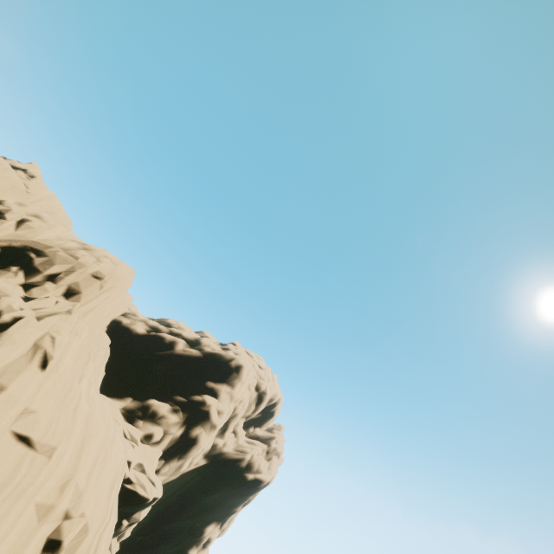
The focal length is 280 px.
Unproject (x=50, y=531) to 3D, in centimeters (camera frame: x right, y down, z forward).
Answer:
(-846, 953, 1035)

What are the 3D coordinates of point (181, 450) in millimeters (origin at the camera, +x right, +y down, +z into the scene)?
(-8865, 16085, 25672)

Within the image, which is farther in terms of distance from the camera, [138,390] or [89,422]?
[138,390]

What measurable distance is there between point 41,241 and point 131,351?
1333 centimetres

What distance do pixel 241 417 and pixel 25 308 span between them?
28.3 metres

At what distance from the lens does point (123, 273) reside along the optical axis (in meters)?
24.0

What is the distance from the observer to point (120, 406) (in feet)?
75.4

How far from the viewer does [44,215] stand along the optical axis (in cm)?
2348

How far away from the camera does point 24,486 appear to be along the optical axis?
9500 millimetres

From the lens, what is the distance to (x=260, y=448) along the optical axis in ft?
116

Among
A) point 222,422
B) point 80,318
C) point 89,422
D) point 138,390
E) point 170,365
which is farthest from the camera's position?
point 222,422

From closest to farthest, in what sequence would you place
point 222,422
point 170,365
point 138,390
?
point 138,390
point 170,365
point 222,422

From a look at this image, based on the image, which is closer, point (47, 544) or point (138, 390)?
point (47, 544)

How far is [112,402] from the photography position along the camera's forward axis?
2222 cm

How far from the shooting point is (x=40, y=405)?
10.6m

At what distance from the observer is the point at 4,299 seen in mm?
13188

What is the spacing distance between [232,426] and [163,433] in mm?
11373

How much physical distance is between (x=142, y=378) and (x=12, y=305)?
15.7 meters

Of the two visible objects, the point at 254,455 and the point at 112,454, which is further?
the point at 254,455

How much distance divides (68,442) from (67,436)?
244mm

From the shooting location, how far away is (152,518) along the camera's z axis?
1167 inches

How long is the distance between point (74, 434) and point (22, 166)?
4036 centimetres

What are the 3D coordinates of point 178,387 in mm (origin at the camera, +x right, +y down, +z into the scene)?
(-9837, 11050, 27734)
